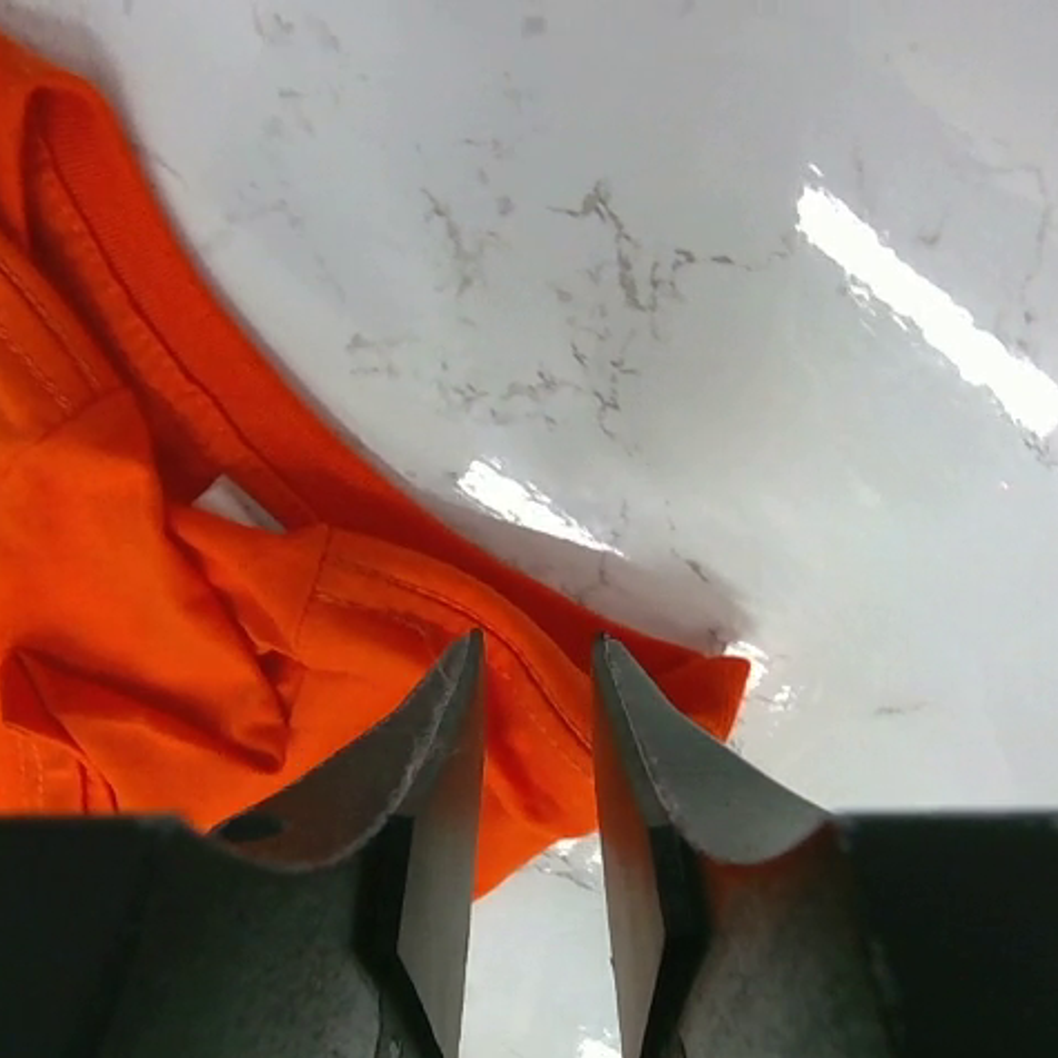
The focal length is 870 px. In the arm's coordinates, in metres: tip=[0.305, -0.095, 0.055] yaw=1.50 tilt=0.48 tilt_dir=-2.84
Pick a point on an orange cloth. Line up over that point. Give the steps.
Orange cloth: pixel (67, 640)
Spot straight below the gripper: (574, 549)
Offset right in the picture: about -0.118 m
Offset up in the picture: about -0.025 m
Picture right, in the arm's axes = (cos(yaw), sin(yaw)) = (cos(1.50), sin(1.50)) = (0.071, 0.997)
Picture up, in the arm's axes = (-sin(yaw), cos(yaw)) = (-0.997, 0.071)
Move = offset right * picture right + offset up * picture up = -0.118 * (0.071, 0.997) + (-0.025) * (-0.997, 0.071) = (0.017, -0.119) m
New position = tip + move = (0.305, -0.095) + (0.017, -0.119) = (0.322, -0.214) m
Length of the move = sqrt(0.017^2 + (-0.119)^2) = 0.120 m
Lined up before moving (within 0.02 m)? 0.120 >= 0.02, so no
